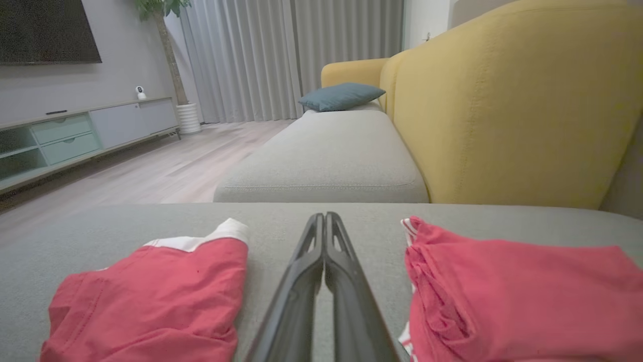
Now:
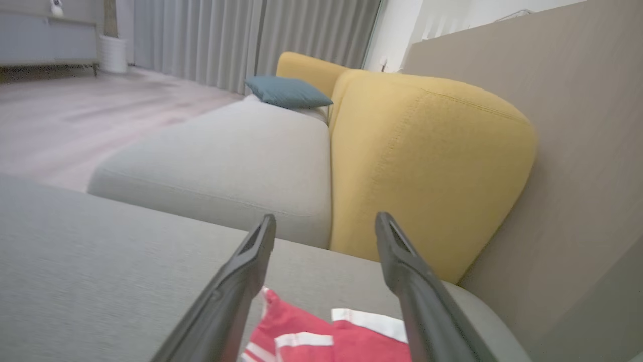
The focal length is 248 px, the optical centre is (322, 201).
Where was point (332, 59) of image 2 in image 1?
[370, 57]
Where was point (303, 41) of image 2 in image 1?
[338, 53]
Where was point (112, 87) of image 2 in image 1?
[194, 143]
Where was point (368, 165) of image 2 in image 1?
[460, 110]
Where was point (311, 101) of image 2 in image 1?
[363, 97]
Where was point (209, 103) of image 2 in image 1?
[271, 134]
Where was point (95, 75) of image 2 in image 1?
[179, 139]
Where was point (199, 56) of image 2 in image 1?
[252, 97]
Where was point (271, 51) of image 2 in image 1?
[311, 72]
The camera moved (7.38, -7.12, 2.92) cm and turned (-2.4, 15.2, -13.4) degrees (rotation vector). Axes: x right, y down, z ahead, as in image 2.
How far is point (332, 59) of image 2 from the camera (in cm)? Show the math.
Same point in image 1: (370, 57)
Lens distortion: small
Corrected for the turn = (370, 57) rotated by (2.4, -15.2, 13.4) degrees = (337, 55)
Shift in x = 337 - 332 = 5 px, too small to triangulate
Depth ~ 326.0 cm
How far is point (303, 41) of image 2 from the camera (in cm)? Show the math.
Same point in image 1: (338, 53)
Lens distortion: small
Corrected for the turn = (338, 53) rotated by (2.4, -15.2, 13.4) degrees = (308, 39)
Shift in x = 308 - 303 = 5 px, too small to triangulate
Depth ~ 318.0 cm
